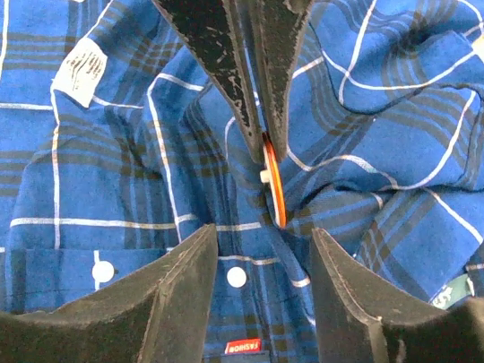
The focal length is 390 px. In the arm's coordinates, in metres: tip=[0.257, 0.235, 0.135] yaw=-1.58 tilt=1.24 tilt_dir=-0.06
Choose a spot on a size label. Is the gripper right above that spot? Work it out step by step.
Size label: pixel (241, 346)
Going straight down, the gripper lands at: (243, 279)
Gap right in the image ≈ -0.001 m
Gap up in the image ≈ -0.040 m
Image right, in the arm's axes = (cos(yaw), sin(yaw)) = (cos(-1.58), sin(-1.58)) = (-0.009, -1.000)
Image up, in the arm's axes = (-sin(yaw), cos(yaw)) = (1.000, -0.009)
Move = gap right × image right + gap up × image up = -0.001 × (-0.009, -1.000) + (-0.040) × (1.000, -0.009) = (-0.040, 0.001) m
Goal = tip + move = (0.257, 0.235) + (-0.040, 0.001) = (0.217, 0.236) m
Length of the move = √((-0.040)² + 0.001²) = 0.040 m
Lined up (within 0.02 m)? 0.040 ≥ 0.02, so no
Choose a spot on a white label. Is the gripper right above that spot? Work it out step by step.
White label: pixel (82, 66)
Going straight down, the gripper lands at: (243, 279)
Gap right in the image ≈ -0.118 m
Gap up in the image ≈ 0.143 m
Image right, in the arm's axes = (cos(yaw), sin(yaw)) = (cos(-1.58), sin(-1.58)) = (-0.009, -1.000)
Image up, in the arm's axes = (-sin(yaw), cos(yaw)) = (1.000, -0.009)
Move = gap right × image right + gap up × image up = -0.118 × (-0.009, -1.000) + 0.143 × (1.000, -0.009) = (0.144, 0.117) m
Goal = tip + move = (0.257, 0.235) + (0.144, 0.117) = (0.401, 0.352) m
Length of the move = √(0.144² + 0.117²) = 0.186 m
Lined up (within 0.02 m)? 0.186 ≥ 0.02, so no
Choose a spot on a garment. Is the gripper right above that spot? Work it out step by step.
Garment: pixel (46, 186)
Going straight down, the gripper lands at: (243, 279)
Gap right in the image ≈ -0.125 m
Gap up in the image ≈ 0.052 m
Image right, in the arm's axes = (cos(yaw), sin(yaw)) = (cos(-1.58), sin(-1.58)) = (-0.009, -1.000)
Image up, in the arm's axes = (-sin(yaw), cos(yaw)) = (1.000, -0.009)
Move = gap right × image right + gap up × image up = -0.125 × (-0.009, -1.000) + 0.052 × (1.000, -0.009) = (0.053, 0.125) m
Goal = tip + move = (0.257, 0.235) + (0.053, 0.125) = (0.310, 0.360) m
Length of the move = √(0.053² + 0.125²) = 0.136 m
Lined up (within 0.02 m)? 0.136 ≥ 0.02, so no
